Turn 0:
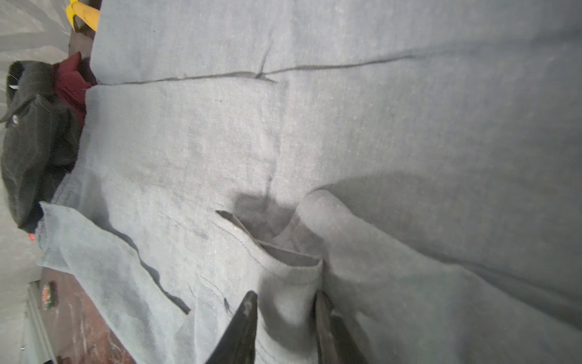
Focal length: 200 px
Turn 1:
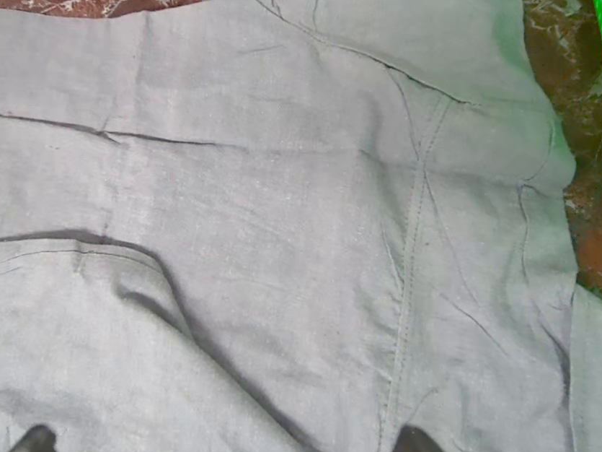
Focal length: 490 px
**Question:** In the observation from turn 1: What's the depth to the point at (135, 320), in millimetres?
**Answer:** It's about 309 mm away.

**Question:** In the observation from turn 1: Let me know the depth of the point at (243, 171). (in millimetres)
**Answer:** Its depth is about 325 mm.

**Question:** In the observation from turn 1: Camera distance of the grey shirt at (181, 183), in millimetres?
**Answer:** Roughly 328 mm from the viewpoint.

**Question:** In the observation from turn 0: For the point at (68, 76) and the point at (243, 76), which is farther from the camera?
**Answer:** The point at (68, 76), by depth.

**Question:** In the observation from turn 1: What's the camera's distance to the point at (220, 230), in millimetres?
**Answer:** 322 mm, roughly.

